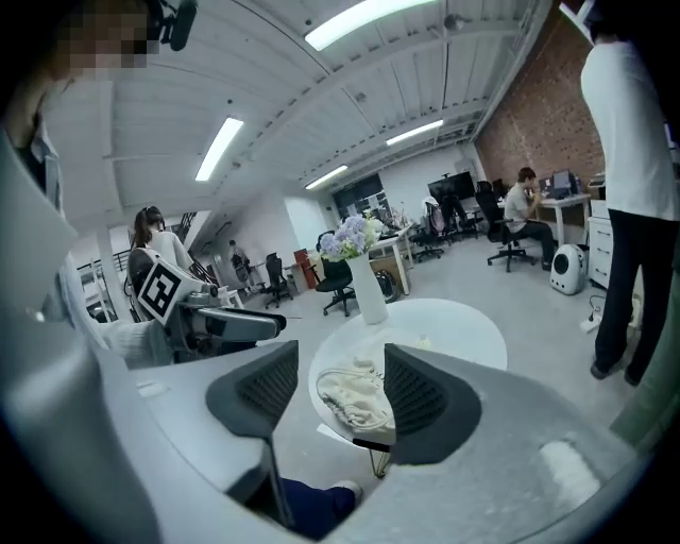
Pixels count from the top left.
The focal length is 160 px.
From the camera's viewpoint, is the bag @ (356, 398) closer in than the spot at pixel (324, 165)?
yes
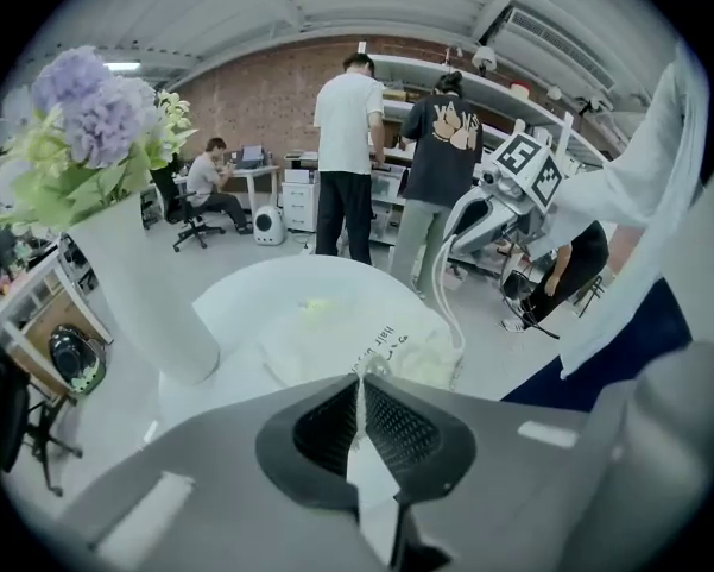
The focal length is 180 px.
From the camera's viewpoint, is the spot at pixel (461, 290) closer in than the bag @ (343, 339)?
no
